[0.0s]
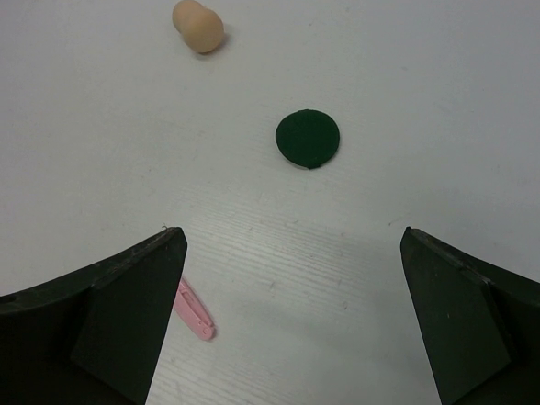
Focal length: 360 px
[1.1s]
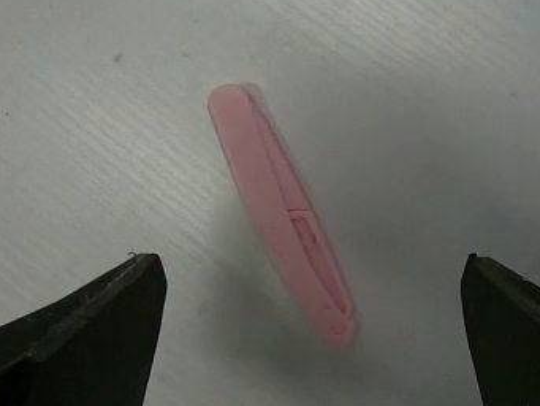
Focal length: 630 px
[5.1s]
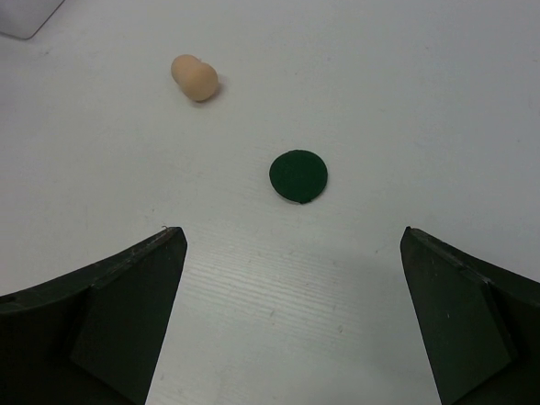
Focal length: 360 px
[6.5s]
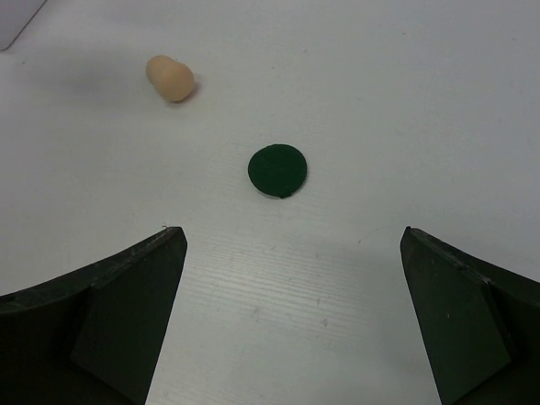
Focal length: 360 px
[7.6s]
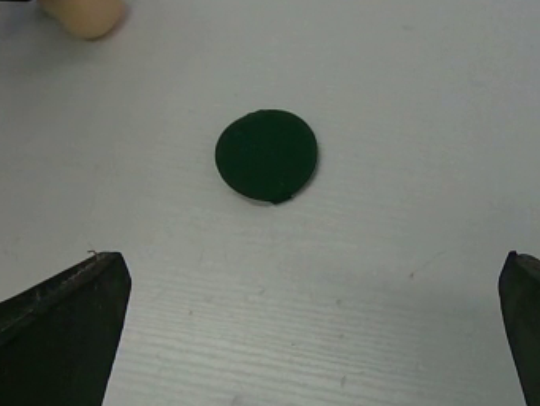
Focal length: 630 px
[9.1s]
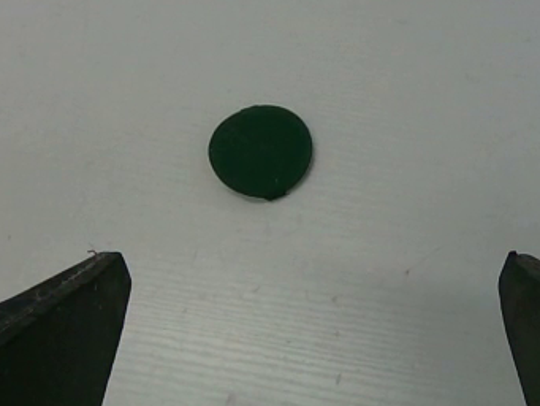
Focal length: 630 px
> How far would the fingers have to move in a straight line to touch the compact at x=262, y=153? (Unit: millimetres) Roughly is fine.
169 millimeters
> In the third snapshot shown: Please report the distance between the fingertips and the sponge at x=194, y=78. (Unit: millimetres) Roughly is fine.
252 millimeters
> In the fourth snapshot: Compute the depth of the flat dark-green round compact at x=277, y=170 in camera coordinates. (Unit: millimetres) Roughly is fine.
318 millimeters
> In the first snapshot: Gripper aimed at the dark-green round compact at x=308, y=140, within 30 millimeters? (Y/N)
N
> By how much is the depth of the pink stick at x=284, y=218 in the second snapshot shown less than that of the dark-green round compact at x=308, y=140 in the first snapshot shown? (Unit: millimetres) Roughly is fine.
118 millimeters
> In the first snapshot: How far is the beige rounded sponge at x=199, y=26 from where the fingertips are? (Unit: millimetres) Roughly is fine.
243 millimeters
